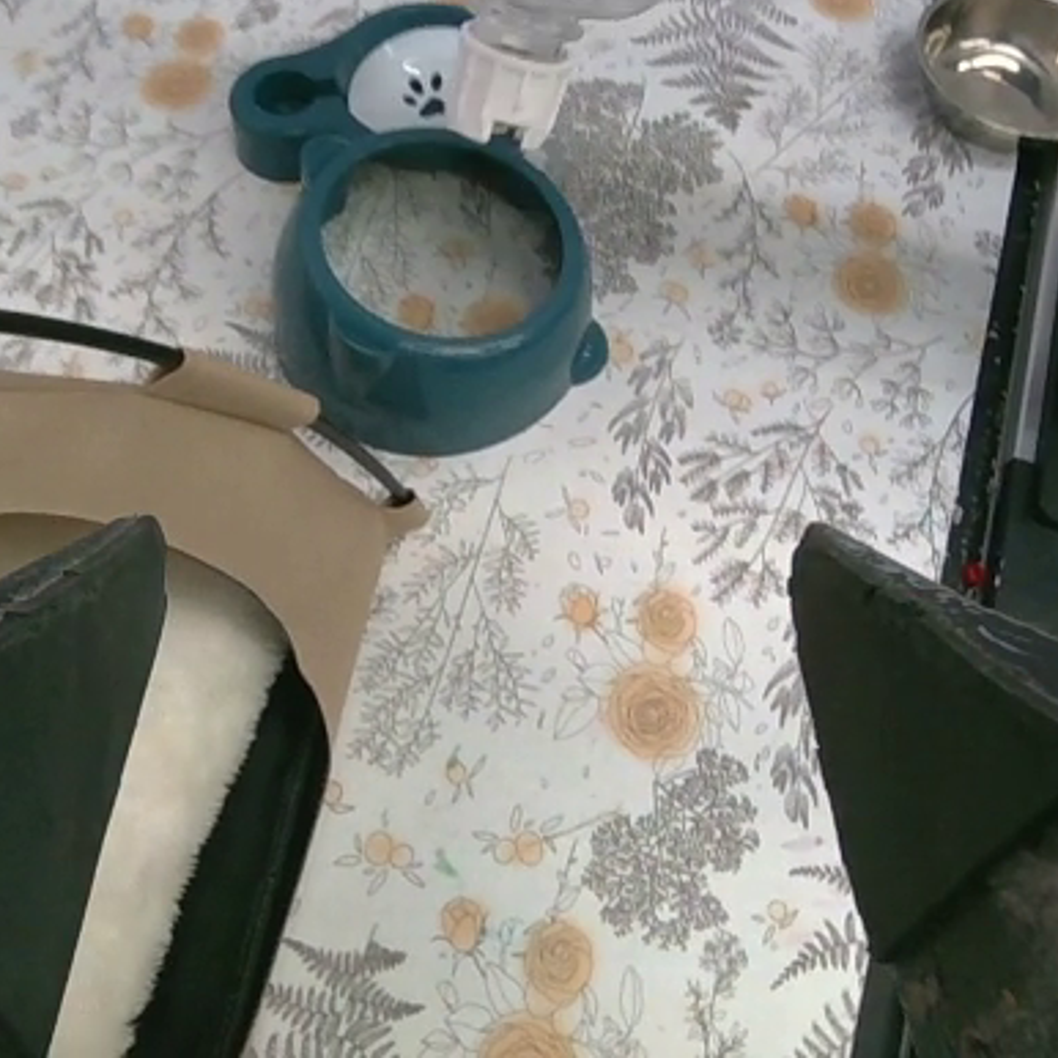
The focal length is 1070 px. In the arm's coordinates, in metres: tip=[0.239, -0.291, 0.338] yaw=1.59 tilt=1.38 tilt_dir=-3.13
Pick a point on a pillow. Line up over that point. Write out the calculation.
Pillow: pixel (165, 812)
Where the gripper would land: (458, 854)
Error right in the picture ≈ -0.098 m
Error up in the picture ≈ 0.002 m
Picture right, in the arm's axes = (cos(yaw), sin(yaw)) = (cos(1.59), sin(1.59)) = (-0.019, 1.000)
Picture up, in the arm's axes = (-sin(yaw), cos(yaw)) = (-1.000, -0.019)
Move = error right * picture right + error up * picture up = -0.098 * (-0.019, 1.000) + 0.002 * (-1.000, -0.019) = (0.000, -0.098) m
Goal = tip + move = (0.239, -0.291) + (0.000, -0.098) = (0.239, -0.389) m
Distance to move = sqrt(0.000^2 + (-0.098)^2) = 0.098 m
Lined up before the move (within 0.02 m)? 0.098 >= 0.02, so no
